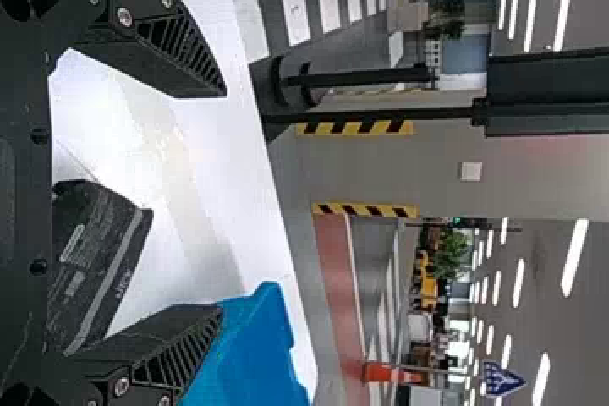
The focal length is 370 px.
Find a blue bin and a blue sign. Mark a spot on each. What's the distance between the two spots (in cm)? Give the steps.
Blue bin: at (246, 376), depth ~ 47.6 cm
Blue sign: at (504, 383), depth ~ 458.7 cm
Offset across the image ~ 286.7 cm
Depth offset = 458.7 - 47.6 = 411.1 cm
Total distance = sqrt(offset across the image**2 + depth offset**2) = sqrt(286.7**2 + 411.1**2) = 501.2 cm
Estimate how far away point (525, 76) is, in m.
1.45
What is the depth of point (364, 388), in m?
5.06
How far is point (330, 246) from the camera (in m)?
3.49
